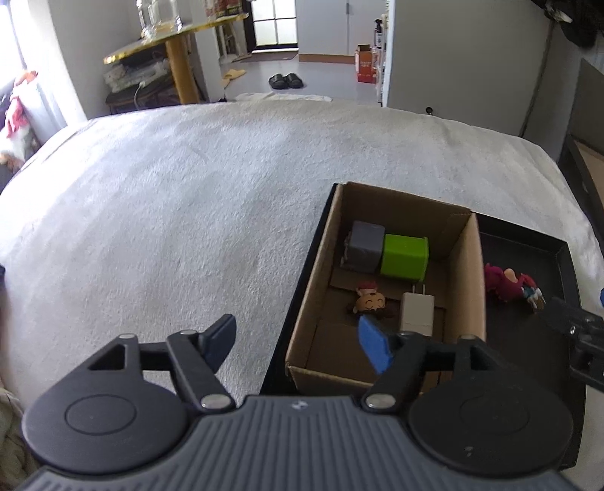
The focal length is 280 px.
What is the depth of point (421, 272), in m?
0.273
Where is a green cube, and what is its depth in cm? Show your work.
Location: (404, 257)
Edge pixels: (402, 279), (407, 236)
Size in the image = sqrt((407 - 402)^2 + (279 - 236)^2) = 43 px
Actual size ≈ 4.6 cm
Distance from the camera = focal length * actual size / size in the image = 280 * 4.6 / 43 = 30.0 cm
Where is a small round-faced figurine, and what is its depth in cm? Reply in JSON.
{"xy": [370, 302], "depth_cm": 27.0}
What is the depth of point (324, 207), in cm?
40.3
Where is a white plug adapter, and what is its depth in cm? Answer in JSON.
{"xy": [417, 312], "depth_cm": 26.4}
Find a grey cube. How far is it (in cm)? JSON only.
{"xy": [364, 247], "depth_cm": 28.7}
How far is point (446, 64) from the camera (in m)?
1.087
